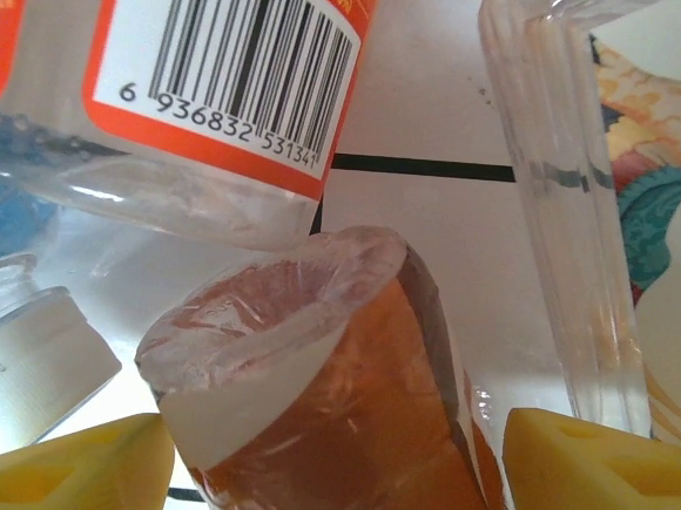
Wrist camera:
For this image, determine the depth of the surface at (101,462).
68 millimetres, roughly.
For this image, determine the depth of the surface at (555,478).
73 millimetres, roughly.
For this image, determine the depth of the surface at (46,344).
93 millimetres, roughly.
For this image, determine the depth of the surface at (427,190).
121 millimetres, roughly.
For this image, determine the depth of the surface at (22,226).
107 millimetres, roughly.
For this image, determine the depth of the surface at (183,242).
124 millimetres, roughly.
